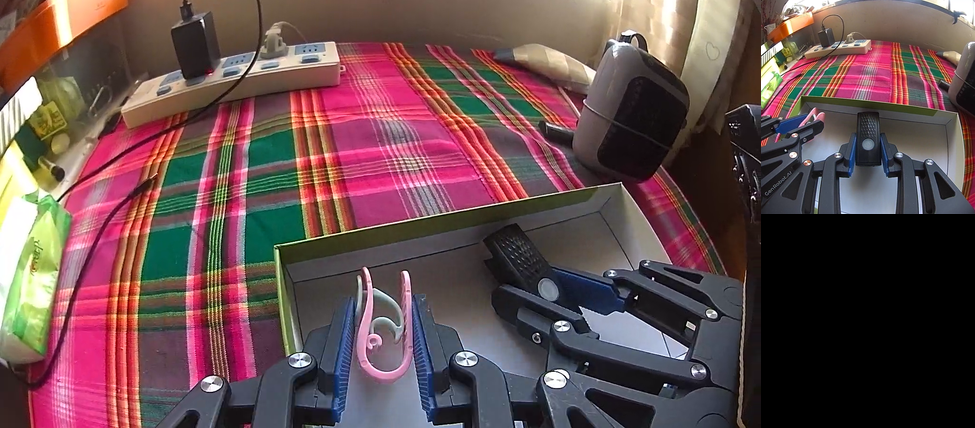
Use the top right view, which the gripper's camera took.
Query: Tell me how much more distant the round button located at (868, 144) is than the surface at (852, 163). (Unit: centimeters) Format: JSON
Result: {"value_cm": 2.3}
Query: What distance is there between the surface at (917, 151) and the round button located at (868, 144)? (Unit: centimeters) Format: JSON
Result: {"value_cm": 6.7}
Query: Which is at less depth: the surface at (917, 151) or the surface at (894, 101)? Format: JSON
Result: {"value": "surface at (917, 151)"}
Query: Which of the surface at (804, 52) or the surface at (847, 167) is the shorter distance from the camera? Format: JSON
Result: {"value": "surface at (847, 167)"}
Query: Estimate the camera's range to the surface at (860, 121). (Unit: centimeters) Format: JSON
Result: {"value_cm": 11.8}
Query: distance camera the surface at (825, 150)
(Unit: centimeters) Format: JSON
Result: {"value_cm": 12.0}
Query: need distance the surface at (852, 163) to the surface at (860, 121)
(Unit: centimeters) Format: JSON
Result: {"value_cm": 5.2}
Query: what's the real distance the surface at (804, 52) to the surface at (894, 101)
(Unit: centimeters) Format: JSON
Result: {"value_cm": 50.4}
